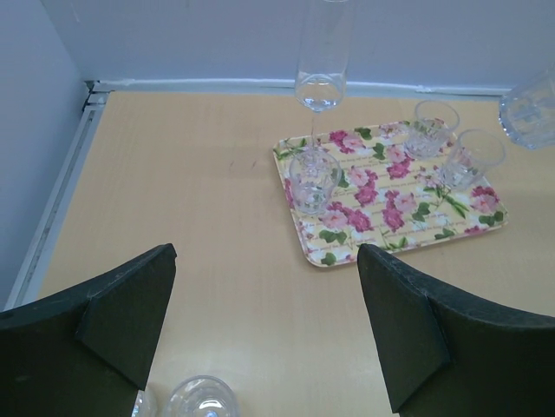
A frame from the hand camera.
**Question:** If the camera pans left, will the floral tray at pixel column 390, row 203 drift toward the middle of the frame?
**Answer:** No.

**Question:** If the camera had to face away from the floral tray at pixel column 390, row 203, which way would it rotate, right or left?
**Answer:** Left.

